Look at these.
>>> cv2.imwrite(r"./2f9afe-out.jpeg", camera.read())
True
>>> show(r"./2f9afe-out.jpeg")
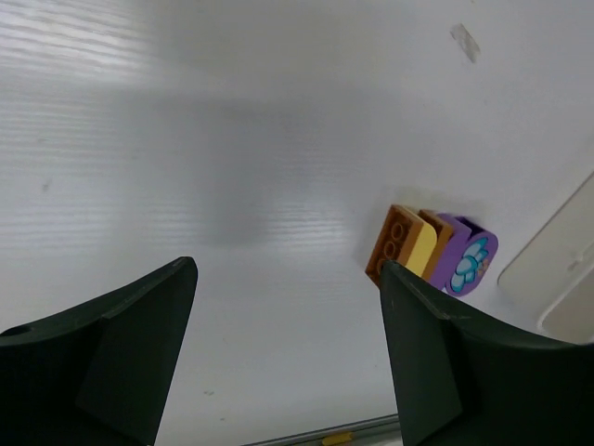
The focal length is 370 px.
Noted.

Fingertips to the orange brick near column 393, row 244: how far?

15.2 centimetres

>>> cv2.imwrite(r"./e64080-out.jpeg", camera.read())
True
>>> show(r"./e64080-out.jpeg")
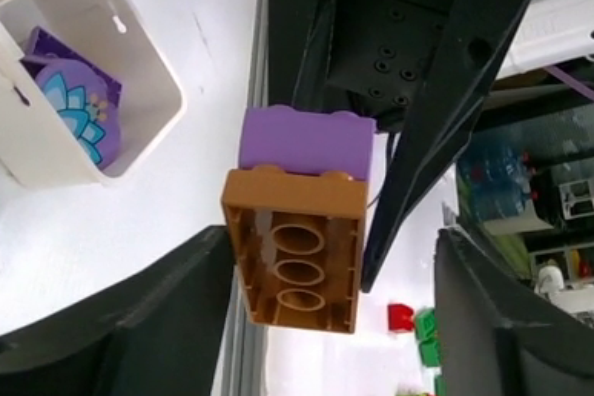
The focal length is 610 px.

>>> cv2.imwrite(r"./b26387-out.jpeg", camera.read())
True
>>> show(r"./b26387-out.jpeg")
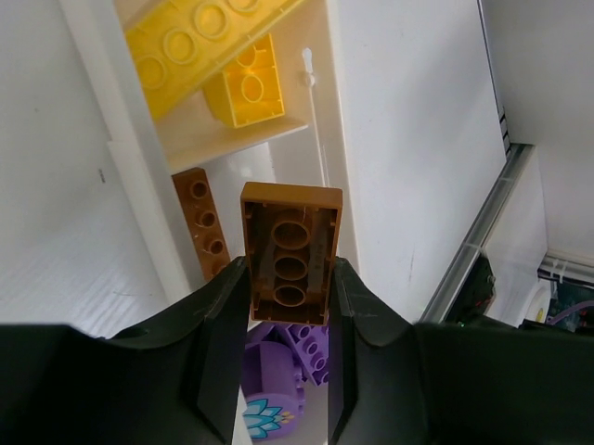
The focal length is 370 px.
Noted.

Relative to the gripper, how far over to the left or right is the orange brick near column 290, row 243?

right: 0.4 centimetres

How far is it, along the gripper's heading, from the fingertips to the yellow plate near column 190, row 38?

6.7 centimetres

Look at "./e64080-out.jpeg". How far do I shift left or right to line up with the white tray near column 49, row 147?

left: 14.3 centimetres

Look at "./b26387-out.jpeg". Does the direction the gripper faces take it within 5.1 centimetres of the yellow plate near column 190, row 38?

no

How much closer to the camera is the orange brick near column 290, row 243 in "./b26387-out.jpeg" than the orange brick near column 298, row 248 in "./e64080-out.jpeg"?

2.1 centimetres

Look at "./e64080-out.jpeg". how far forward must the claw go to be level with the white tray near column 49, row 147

11.6 centimetres

